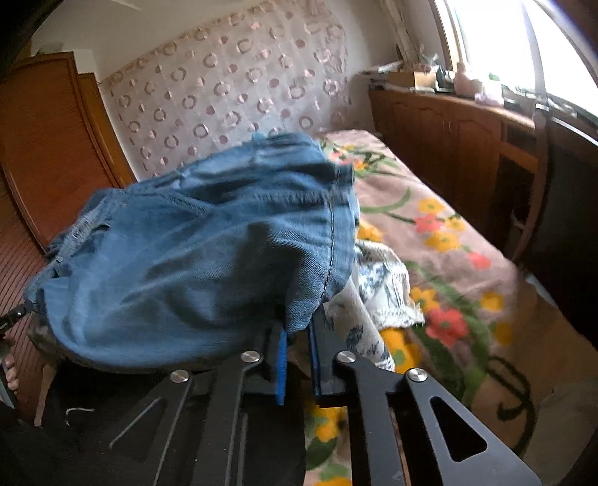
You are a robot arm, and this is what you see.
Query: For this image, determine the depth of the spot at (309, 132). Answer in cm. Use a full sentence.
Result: The depth of the spot at (309, 132) is 182.3 centimetres.
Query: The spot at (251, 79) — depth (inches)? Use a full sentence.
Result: The spot at (251, 79) lies at roughly 58.3 inches from the camera.
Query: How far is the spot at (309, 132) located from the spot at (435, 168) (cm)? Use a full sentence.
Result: In the real scene, the spot at (309, 132) and the spot at (435, 168) are separated by 112.8 centimetres, point to point.
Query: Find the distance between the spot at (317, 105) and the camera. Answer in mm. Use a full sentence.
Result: The spot at (317, 105) sits 1672 millimetres from the camera.
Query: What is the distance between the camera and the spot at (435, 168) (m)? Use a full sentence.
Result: The z-distance from the camera to the spot at (435, 168) is 1.172 metres.
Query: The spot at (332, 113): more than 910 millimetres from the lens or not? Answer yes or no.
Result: yes
